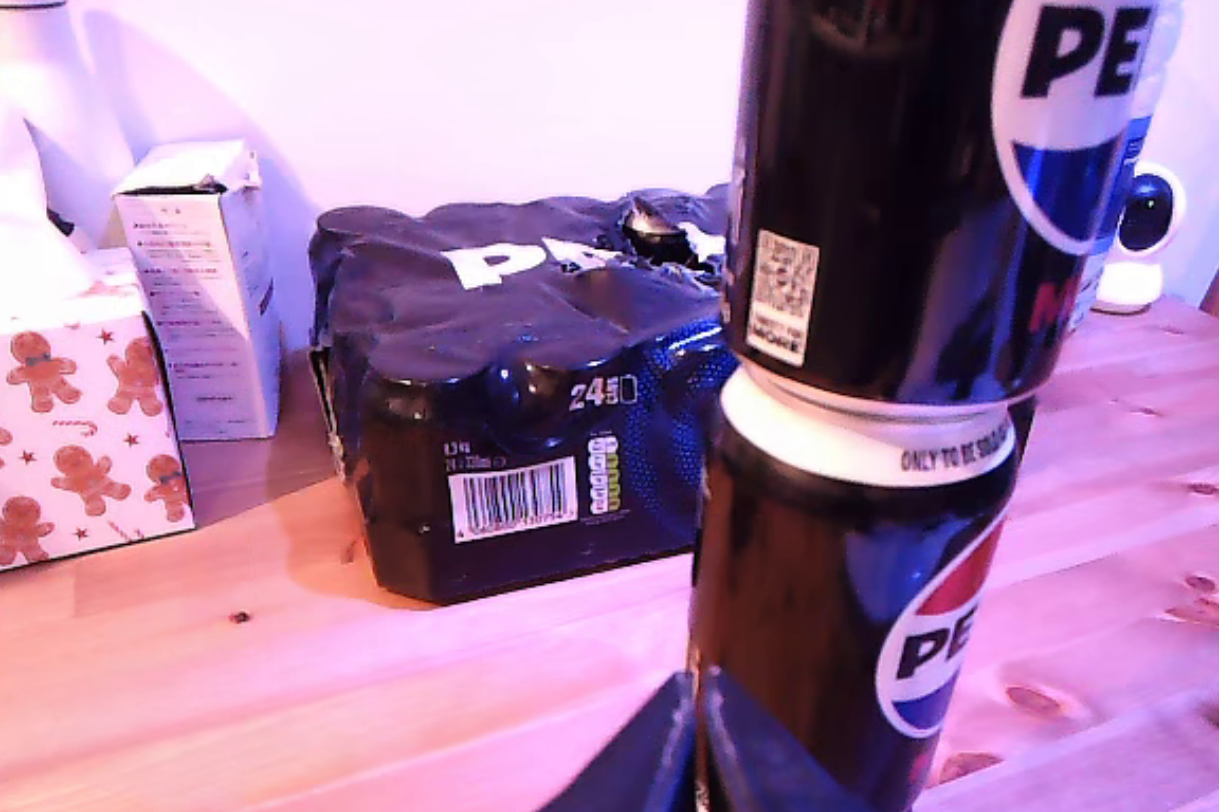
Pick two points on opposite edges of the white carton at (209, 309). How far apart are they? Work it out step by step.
Actual size ≈ 17.3 cm
Edges: (179, 144), (233, 441)
Size in pixels = √((233 - 179)² + (441 - 144)²) = 302 px
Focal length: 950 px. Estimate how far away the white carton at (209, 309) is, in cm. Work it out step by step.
Depth = focal length · actual size / size in pixels = 950 · 17.3 / 302 = 54.4 cm
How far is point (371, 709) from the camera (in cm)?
40.9
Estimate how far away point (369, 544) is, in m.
0.461
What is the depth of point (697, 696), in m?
0.122
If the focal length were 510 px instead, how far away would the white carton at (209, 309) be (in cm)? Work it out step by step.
Depth = focal length · actual size / size in pixels = 510 · 17.3 / 302 = 29.2 cm
